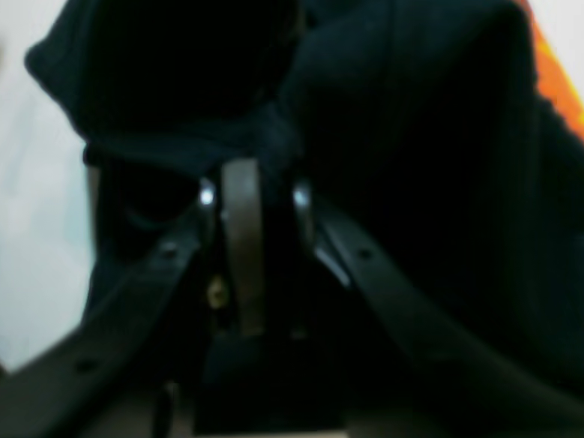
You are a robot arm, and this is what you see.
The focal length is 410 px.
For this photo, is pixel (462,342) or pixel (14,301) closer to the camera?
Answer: pixel (462,342)
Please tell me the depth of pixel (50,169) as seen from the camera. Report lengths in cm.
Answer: 22.9 centimetres
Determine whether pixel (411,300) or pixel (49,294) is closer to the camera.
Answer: pixel (411,300)
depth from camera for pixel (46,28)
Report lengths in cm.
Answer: 27.3 centimetres
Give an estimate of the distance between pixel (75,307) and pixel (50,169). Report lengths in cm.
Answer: 8.5 centimetres
